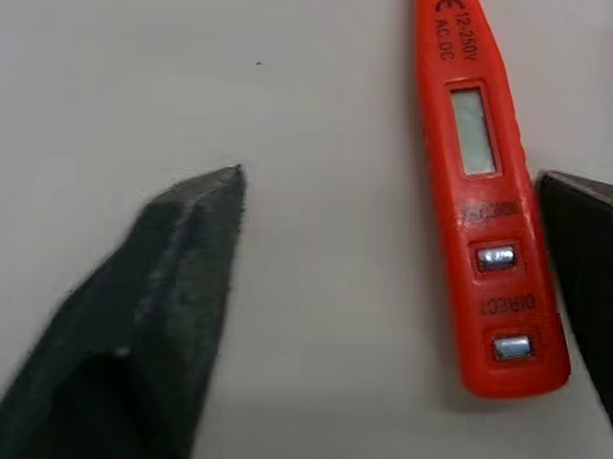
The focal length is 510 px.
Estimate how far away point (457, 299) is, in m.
0.09
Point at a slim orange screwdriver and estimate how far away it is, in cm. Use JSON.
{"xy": [507, 322], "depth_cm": 8.3}
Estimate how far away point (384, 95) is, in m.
0.10
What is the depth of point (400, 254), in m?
0.09
